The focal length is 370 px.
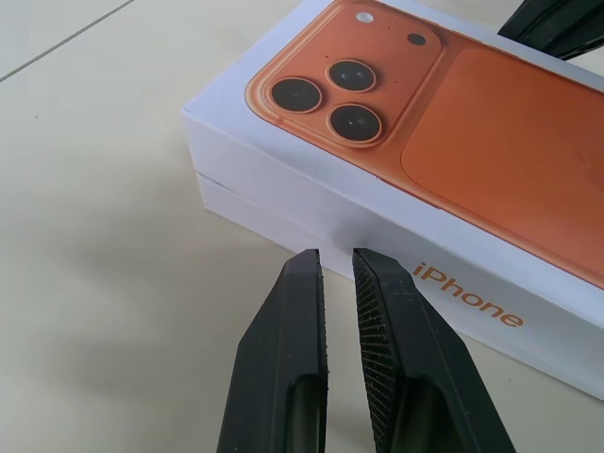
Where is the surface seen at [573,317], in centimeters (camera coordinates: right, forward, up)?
(6.3, 8.5, -2.1)

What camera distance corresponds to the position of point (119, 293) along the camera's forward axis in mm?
122

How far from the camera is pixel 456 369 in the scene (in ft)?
0.198

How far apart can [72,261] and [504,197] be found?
136 millimetres

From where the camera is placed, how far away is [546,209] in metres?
0.097

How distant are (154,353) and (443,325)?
0.088 metres

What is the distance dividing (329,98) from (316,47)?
0.92 inches

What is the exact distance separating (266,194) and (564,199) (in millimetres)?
82

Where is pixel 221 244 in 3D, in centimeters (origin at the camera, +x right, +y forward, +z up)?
(-2.9, 13.6, -0.6)

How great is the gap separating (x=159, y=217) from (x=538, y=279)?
0.121m

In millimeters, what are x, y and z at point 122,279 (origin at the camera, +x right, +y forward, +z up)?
(-61, 125, -18)

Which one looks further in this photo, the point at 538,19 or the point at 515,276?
the point at 538,19

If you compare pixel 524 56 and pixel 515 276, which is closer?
pixel 515 276

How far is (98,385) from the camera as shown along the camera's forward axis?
108 mm

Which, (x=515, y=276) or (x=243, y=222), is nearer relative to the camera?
(x=515, y=276)

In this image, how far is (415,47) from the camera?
4.76 inches

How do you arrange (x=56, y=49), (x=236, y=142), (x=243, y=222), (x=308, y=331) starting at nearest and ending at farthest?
(x=308, y=331), (x=236, y=142), (x=243, y=222), (x=56, y=49)

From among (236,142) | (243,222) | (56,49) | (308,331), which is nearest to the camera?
(308,331)

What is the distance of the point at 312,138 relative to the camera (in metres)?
0.099

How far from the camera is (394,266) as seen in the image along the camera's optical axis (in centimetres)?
8.5

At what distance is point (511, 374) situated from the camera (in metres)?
0.124

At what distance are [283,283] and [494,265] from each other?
0.048 m

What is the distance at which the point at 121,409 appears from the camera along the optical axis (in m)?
0.105
